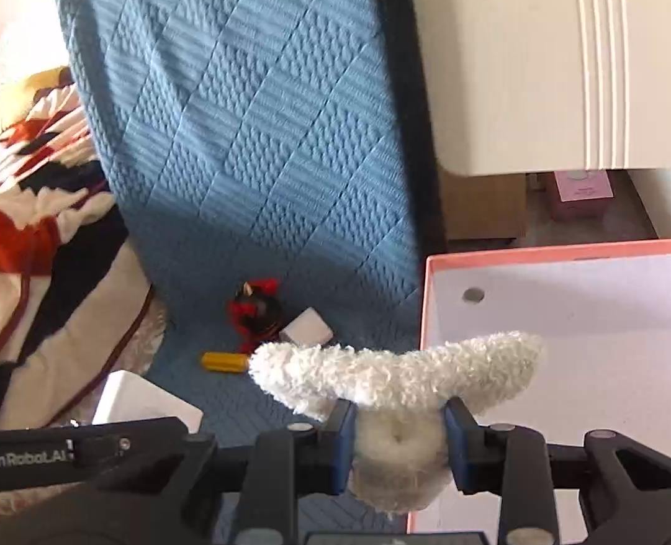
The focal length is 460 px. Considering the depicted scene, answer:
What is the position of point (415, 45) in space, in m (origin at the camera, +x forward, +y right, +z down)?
(0.326, 0.058, -0.178)

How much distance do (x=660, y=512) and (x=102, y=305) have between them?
0.562m

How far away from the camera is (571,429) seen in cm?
35.3

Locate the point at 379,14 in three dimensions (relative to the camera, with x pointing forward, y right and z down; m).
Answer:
(0.323, 0.029, -0.204)

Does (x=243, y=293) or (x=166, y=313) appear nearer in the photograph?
(x=243, y=293)

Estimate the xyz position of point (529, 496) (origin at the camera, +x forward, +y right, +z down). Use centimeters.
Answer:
(6.2, 3.0, 3.6)

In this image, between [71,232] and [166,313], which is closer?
[71,232]

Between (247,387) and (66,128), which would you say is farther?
(66,128)

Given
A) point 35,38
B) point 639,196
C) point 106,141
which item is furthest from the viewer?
point 35,38

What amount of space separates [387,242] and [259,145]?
15.6 centimetres

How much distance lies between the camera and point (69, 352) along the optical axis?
44.9cm

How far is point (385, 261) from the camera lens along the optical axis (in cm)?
46.0

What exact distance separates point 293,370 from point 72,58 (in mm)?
484

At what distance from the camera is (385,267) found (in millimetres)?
464

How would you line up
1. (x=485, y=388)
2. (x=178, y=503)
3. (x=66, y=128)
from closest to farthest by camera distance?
(x=178, y=503) → (x=485, y=388) → (x=66, y=128)

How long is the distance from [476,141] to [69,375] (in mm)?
476

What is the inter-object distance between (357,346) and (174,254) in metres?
0.251

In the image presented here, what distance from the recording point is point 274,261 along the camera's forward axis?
512mm

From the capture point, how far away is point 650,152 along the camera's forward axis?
326mm

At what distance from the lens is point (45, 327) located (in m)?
0.440

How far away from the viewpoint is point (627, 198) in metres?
1.134

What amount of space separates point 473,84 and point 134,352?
19.31 inches

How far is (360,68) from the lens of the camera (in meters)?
0.354
